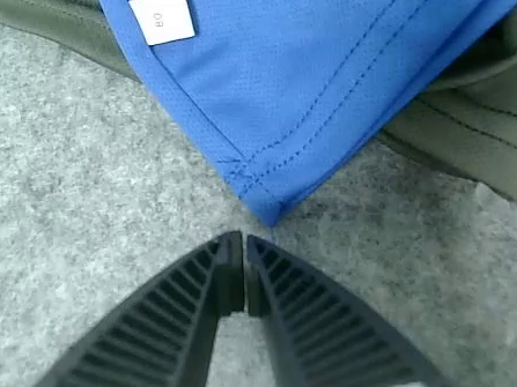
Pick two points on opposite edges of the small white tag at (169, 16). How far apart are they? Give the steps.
Actual size ≈ 1.5 cm
Opposite edges: (139, 23), (190, 12)
Apparent size = √((190 − 139)² + (23 − 12)²) = 52 px
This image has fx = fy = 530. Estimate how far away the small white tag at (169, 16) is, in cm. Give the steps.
Depth = focal length × actual size / apparent size = 530 × 1.5 / 52 = 15.3 cm
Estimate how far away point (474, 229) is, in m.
0.160
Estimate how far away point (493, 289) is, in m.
0.157
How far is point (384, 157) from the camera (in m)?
0.164
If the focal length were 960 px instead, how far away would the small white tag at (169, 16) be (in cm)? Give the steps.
Depth = focal length × actual size / apparent size = 960 × 1.5 / 52 = 27.7 cm
